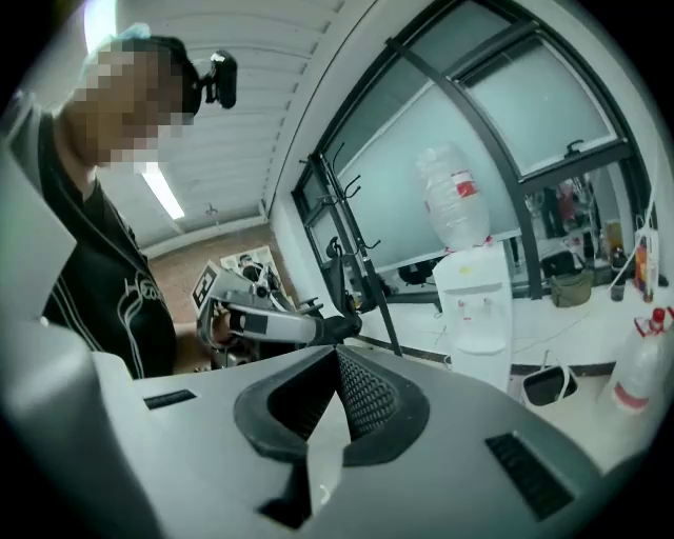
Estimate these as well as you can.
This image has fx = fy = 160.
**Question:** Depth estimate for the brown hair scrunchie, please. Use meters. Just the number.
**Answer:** No brown hair scrunchie in view.

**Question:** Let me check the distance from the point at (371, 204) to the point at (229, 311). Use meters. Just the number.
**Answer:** 1.69

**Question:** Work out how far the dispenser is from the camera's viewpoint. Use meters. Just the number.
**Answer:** 0.53

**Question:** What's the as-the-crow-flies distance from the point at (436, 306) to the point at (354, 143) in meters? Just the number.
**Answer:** 1.84

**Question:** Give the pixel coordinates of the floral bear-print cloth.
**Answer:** Floral bear-print cloth not visible.

